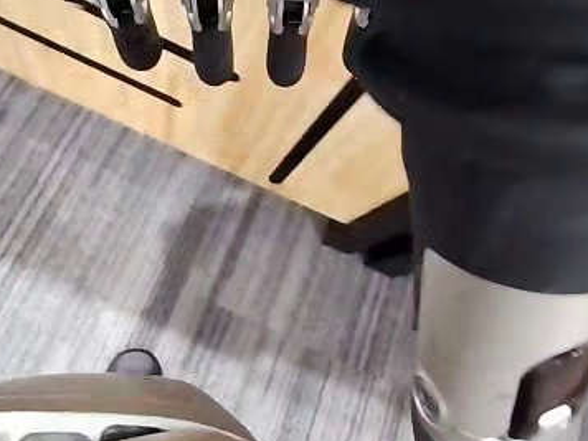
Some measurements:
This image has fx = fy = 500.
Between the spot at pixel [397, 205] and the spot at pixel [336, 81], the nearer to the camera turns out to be the spot at pixel [336, 81].
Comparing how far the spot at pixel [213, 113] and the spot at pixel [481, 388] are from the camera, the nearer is the spot at pixel [481, 388].
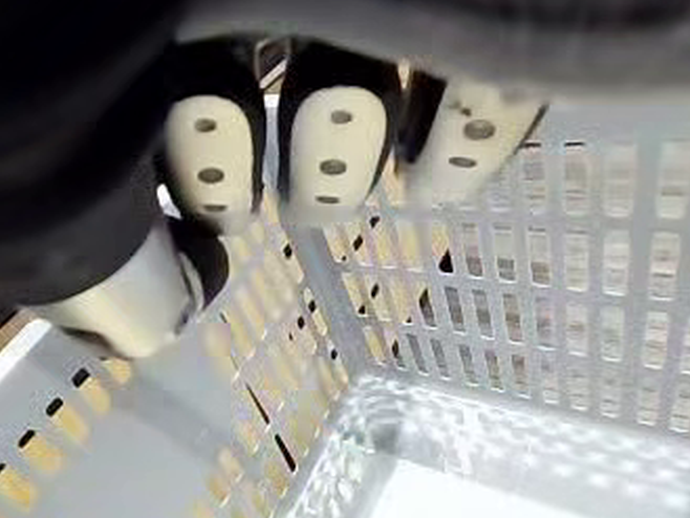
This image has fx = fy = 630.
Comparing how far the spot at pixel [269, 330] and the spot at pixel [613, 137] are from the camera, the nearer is the spot at pixel [613, 137].
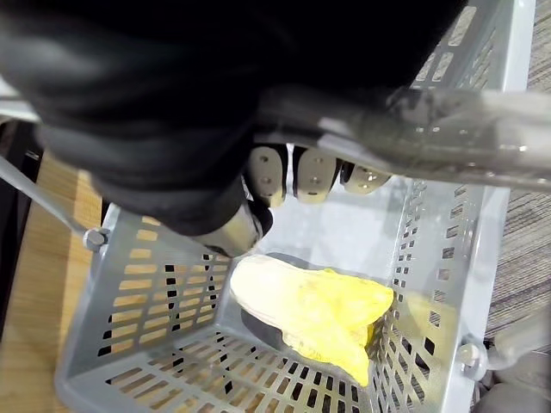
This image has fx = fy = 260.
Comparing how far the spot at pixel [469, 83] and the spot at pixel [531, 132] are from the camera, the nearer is the spot at pixel [531, 132].
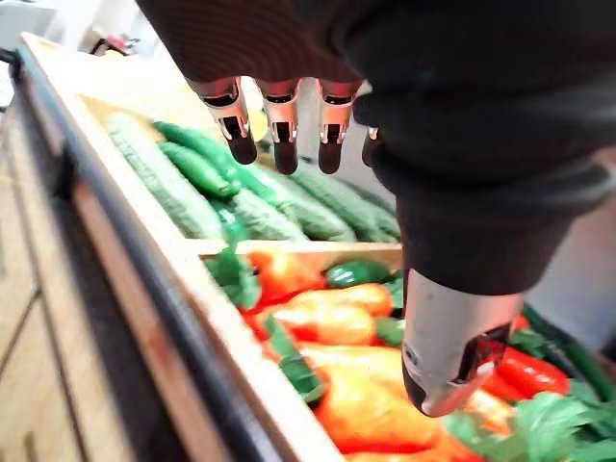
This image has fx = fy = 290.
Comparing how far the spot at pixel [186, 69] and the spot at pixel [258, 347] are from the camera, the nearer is the spot at pixel [186, 69].
